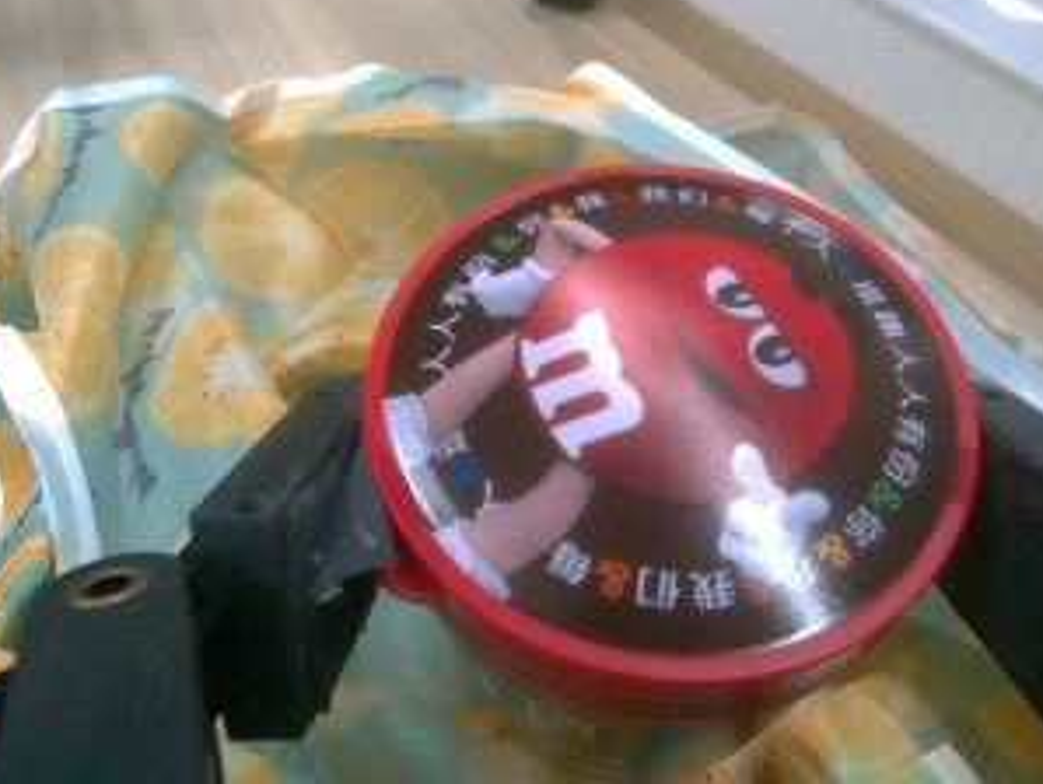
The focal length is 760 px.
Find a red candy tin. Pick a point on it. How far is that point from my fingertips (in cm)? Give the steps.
Where the fingertips would meet: at (639, 407), depth: about 11.2 cm
Red candy tin: at (670, 414), depth: about 7.8 cm
Ahead = object depth - fingertip depth = 7.8 - 11.2 = -3.4 cm
Right of the fingertips: about 0.0 cm
Down from the fingertips: about -0.1 cm
Straight-line distance = sqrt(ahead^2 + right^2 + down^2) = sqrt((-3.4)^2 + 0.0^2 + (-0.1)^2) = 3.4 cm
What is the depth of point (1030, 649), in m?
0.08
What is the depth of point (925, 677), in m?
0.15
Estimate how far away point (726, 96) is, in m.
0.32
